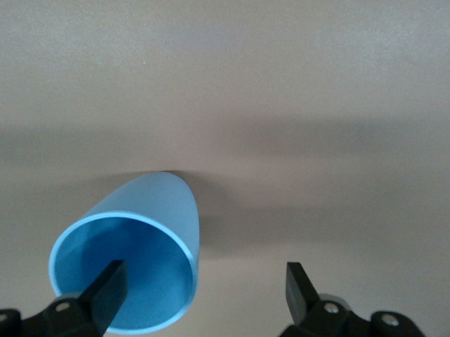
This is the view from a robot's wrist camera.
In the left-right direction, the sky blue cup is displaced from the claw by 5.9 centimeters to the left.
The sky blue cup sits 23.3 centimeters from the camera.
